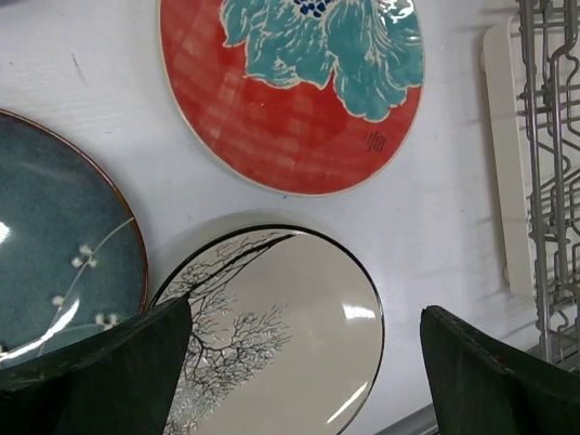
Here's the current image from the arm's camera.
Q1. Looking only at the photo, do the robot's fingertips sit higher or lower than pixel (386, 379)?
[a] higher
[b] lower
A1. [a]

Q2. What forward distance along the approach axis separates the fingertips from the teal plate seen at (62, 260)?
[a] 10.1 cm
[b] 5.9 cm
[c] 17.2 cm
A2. [a]

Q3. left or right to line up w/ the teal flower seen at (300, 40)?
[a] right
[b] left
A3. [b]

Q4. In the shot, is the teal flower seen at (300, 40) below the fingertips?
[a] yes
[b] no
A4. [b]

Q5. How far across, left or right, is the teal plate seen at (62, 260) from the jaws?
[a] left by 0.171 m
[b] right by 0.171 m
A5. [a]

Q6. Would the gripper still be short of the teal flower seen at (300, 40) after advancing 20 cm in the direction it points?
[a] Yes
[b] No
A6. [a]

